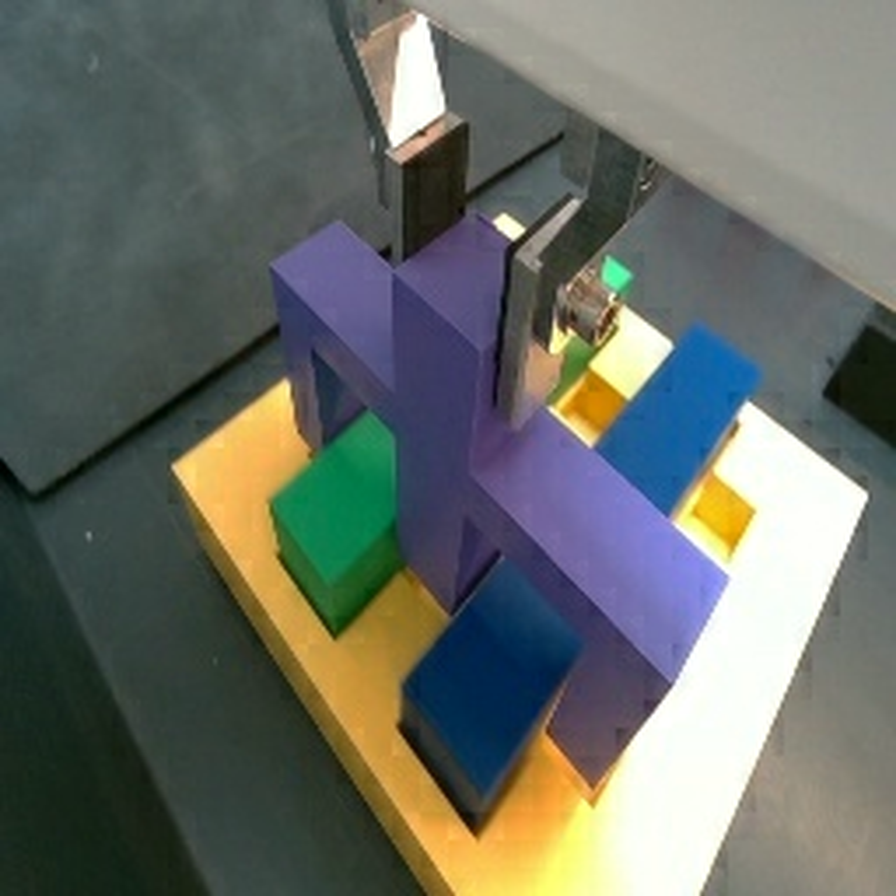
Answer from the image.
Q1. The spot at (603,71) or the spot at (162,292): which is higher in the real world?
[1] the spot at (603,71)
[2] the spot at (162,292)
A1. 1

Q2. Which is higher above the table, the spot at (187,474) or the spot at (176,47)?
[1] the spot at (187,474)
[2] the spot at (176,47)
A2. 2

